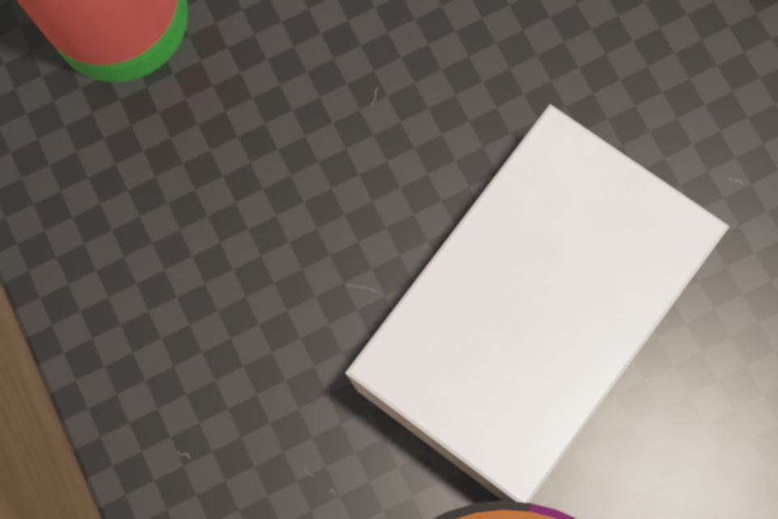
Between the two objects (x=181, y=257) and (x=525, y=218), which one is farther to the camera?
(x=181, y=257)

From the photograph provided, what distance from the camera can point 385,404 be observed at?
1.196 feet

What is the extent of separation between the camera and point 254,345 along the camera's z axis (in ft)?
1.326

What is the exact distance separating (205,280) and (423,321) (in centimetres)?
8.1

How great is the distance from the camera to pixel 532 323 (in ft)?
1.183

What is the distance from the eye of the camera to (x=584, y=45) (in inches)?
16.49

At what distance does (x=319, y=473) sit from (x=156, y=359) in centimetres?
6.0

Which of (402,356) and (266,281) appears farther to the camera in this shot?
(266,281)

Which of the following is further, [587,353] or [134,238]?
[134,238]

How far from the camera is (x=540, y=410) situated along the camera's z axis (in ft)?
1.166

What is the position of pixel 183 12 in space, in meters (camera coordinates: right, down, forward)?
(-0.064, -0.077, 0.424)

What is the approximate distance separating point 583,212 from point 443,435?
2.80 inches

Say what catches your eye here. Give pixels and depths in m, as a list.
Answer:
- block (535, 306): 0.362 m

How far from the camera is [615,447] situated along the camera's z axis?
1.281 feet

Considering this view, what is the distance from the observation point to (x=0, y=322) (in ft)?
3.806

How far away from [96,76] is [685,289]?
19.3 cm

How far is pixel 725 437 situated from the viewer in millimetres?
389

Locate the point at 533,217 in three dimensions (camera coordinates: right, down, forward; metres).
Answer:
(0.039, -0.011, 0.367)
